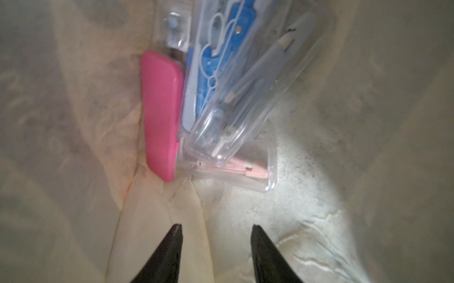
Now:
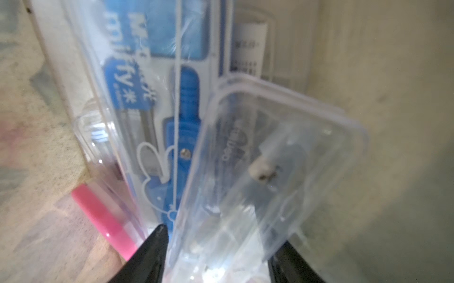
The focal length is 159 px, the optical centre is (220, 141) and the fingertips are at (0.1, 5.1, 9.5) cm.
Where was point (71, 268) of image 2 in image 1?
[119, 110]
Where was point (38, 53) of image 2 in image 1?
out of view
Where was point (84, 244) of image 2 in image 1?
[130, 101]
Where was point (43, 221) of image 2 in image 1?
[122, 61]
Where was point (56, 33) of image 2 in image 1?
out of view
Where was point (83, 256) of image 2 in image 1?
[127, 109]
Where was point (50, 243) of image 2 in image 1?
[119, 80]
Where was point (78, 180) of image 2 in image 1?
[145, 50]
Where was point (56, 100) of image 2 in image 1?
out of view
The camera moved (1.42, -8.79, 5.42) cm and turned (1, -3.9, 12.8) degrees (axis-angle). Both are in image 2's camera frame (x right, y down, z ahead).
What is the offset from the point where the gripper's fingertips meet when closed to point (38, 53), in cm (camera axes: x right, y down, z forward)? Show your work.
Match in image 1: out of view, so can't triangulate
Estimated depth ≈ 8.3 cm
Right of the camera ≈ -9.5 cm
Down from the camera ≈ -4.3 cm
Offset = (right, down, depth) - fingertips = (-9.5, -4.3, 8.3) - (0.1, 5.1, 9.5) = (-9.6, -9.4, -1.2) cm
Is that point where the fingertips would close? no
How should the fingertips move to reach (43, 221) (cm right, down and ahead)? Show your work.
Match in image 1: (122, 61)
Lens distortion: small, but non-square pixels can throw off triangulation
Estimated depth ≈ 10.2 cm
Right of the camera ≈ -11.4 cm
Down from the camera ≈ 4.8 cm
Offset = (right, down, depth) - fingertips = (-11.4, 4.8, 10.2) - (0.1, 5.1, 9.5) = (-11.5, -0.3, 0.7) cm
Is that point where the fingertips would close? no
